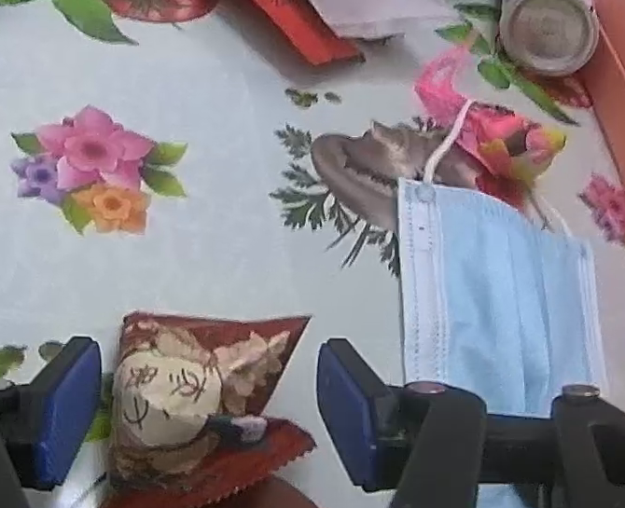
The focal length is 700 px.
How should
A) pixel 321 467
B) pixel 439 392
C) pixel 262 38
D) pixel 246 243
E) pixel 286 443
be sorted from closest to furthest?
1. pixel 439 392
2. pixel 286 443
3. pixel 321 467
4. pixel 246 243
5. pixel 262 38

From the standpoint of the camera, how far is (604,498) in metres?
0.07

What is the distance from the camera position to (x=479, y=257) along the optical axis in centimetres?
26.7

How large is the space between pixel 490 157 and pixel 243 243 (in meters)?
0.13

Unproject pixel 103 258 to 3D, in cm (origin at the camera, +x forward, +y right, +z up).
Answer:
(20.0, -6.2, -0.2)

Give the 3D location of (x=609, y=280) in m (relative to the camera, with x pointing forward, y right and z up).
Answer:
(0.291, 0.133, -0.014)

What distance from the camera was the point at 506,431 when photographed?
102 millimetres

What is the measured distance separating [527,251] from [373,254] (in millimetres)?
76

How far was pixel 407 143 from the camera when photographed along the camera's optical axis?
296 millimetres

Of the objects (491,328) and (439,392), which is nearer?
(439,392)

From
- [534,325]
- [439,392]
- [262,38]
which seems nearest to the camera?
[439,392]

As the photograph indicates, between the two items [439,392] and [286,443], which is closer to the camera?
[439,392]

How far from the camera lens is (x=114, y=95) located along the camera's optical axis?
24.6 cm

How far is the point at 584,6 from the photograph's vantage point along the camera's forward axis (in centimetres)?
36.0

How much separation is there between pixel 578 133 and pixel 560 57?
0.05 metres

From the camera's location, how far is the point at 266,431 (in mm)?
154

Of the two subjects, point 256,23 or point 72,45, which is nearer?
point 72,45

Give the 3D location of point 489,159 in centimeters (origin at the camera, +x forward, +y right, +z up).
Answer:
(30.3, 8.0, 4.1)

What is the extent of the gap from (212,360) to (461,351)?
0.11m

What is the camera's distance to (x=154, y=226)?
0.22 metres

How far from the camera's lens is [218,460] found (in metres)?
0.15

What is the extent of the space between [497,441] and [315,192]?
16.4cm
